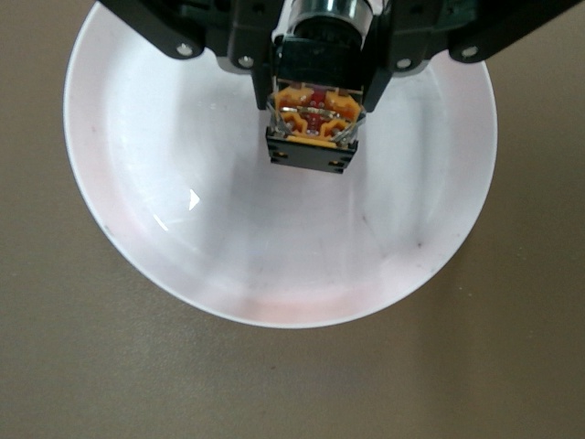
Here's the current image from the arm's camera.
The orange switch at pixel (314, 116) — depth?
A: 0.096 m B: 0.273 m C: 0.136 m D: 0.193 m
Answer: C
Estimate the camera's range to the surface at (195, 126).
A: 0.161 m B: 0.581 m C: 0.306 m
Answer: A
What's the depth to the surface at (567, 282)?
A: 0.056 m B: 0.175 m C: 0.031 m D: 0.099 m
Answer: B
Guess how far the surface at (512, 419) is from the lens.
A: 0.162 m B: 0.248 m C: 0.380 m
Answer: A
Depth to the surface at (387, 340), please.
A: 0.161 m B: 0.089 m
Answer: A
